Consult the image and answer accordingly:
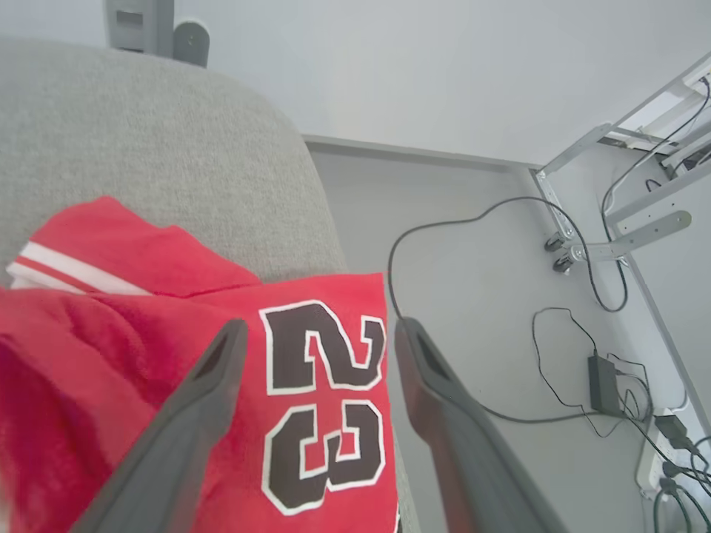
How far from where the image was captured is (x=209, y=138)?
28.9 cm

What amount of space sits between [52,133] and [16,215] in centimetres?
7.3

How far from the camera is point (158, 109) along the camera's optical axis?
279mm

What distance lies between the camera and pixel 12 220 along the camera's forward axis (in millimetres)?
188

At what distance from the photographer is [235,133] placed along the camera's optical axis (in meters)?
0.304

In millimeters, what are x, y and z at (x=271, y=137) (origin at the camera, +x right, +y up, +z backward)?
(-74, 114, -315)

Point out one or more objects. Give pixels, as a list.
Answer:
- garment (135, 348)
- pale floor (469, 244)

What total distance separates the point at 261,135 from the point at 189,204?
101 millimetres

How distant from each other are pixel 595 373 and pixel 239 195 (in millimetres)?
1050

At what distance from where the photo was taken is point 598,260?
1179mm

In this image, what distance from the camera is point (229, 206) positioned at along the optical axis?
10.56 inches

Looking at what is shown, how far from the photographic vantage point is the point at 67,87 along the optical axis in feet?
0.812

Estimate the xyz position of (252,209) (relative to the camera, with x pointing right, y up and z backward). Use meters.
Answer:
(-0.079, 0.044, -0.277)

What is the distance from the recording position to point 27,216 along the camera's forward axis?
0.193 metres

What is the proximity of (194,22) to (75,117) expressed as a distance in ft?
0.928
